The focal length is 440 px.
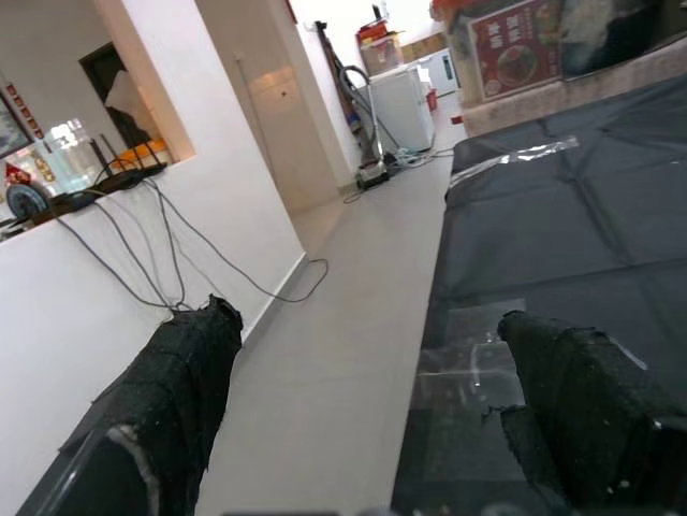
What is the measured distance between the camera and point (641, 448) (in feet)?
0.198

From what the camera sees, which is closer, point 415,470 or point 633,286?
point 415,470

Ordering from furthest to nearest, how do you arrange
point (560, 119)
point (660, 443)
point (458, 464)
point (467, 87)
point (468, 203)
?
point (467, 87) → point (560, 119) → point (468, 203) → point (458, 464) → point (660, 443)

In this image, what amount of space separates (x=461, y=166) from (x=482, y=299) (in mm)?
410

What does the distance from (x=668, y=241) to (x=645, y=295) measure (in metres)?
0.075

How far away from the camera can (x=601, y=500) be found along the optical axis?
68 mm

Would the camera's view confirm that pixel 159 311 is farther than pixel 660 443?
Yes

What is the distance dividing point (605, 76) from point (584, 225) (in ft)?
2.693

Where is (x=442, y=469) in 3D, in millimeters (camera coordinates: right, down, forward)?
(49, 107, 221)

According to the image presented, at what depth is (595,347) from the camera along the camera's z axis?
74 millimetres

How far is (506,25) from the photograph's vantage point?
3.431 ft

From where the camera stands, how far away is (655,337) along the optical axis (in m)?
0.251

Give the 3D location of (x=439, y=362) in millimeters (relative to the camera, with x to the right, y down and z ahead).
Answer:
(62, 71, 294)

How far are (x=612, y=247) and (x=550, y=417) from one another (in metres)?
0.321

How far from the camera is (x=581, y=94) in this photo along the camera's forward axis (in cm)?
103.3

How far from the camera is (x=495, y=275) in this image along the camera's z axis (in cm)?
37.0

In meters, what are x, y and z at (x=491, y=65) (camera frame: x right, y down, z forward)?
(0.364, -0.486, 1.096)

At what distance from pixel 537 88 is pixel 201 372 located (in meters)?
1.196

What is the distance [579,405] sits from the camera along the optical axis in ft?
0.240

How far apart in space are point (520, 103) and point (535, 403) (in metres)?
1.146

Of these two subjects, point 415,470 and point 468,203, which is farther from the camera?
point 468,203

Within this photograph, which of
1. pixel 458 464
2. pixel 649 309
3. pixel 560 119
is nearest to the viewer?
pixel 458 464

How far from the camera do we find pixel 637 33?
3.196 ft
